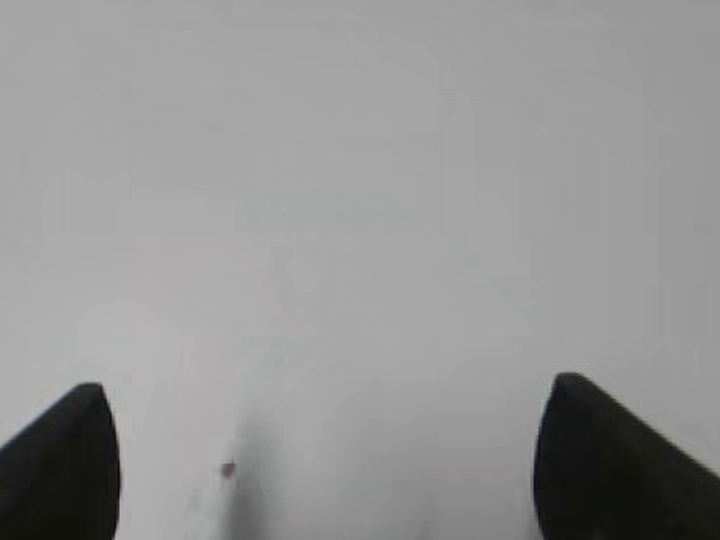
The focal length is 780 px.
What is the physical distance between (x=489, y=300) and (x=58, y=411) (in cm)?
12.0

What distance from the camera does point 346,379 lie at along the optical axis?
19.0 cm

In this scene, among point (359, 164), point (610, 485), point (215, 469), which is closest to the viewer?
point (610, 485)

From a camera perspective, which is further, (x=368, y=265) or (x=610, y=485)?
(x=368, y=265)

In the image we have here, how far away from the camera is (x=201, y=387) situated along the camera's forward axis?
0.611 feet

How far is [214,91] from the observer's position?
0.209 m

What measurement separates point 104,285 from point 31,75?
62 mm

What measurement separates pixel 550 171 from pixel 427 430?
0.252ft

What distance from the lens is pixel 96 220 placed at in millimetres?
196

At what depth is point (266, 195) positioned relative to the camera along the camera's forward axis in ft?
0.662

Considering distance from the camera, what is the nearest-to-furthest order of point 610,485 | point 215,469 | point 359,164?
1. point 610,485
2. point 215,469
3. point 359,164

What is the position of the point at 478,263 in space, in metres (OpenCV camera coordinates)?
(0.030, -0.002, 0.201)

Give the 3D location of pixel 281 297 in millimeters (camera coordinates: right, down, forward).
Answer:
(-20, 7, 194)

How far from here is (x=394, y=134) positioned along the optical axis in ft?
0.690

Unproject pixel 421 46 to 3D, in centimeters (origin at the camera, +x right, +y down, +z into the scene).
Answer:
(1.7, -6.2, 21.9)

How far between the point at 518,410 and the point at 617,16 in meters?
0.117

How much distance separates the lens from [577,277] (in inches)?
7.96

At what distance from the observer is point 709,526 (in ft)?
0.265

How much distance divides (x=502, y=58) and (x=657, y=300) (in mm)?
78

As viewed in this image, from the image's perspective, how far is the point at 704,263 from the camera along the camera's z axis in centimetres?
20.6

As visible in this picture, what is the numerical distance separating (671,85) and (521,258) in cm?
6.9

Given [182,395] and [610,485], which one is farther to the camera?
[182,395]

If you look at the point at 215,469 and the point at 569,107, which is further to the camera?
the point at 569,107
